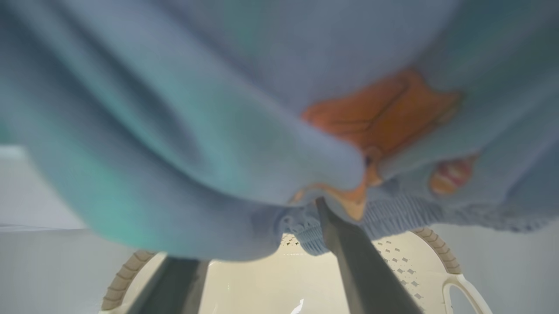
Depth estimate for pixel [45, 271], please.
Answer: Around 9.6 in.
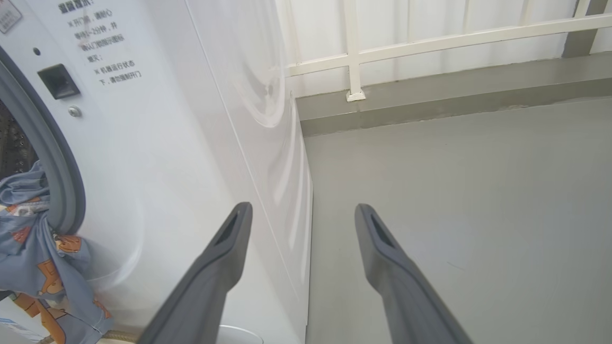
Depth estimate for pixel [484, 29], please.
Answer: Around 32.0 in.
